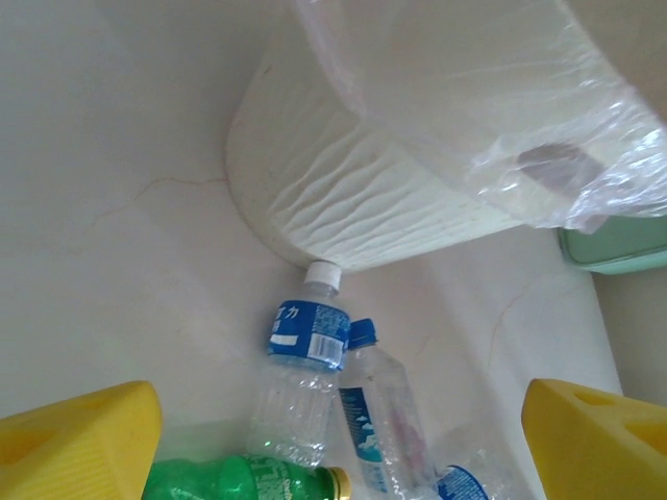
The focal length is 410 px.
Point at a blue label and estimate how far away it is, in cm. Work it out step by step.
Pixel: (311, 330)
Edges: (274, 323), (347, 341)
Apparent size = √((347 − 274)² + (341 − 323)²) = 75 px
Real size ≈ 6.1 cm
Distance = focal length × real size / apparent size = 410 × 6.1 / 75 = 33.3 cm
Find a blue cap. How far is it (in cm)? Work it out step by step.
Pixel: (362, 330)
Edges: (357, 321), (363, 346)
Apparent size = √((363 − 357)² + (346 − 321)²) = 26 px
Real size ≈ 2.2 cm
Distance = focal length × real size / apparent size = 410 × 2.2 / 26 = 34.7 cm
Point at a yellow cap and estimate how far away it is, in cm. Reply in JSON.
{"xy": [341, 481], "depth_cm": 32.3}
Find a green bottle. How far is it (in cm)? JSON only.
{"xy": [232, 478], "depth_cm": 26.3}
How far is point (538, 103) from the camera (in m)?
0.157
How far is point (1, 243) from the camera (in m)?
0.278
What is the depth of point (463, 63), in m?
0.162
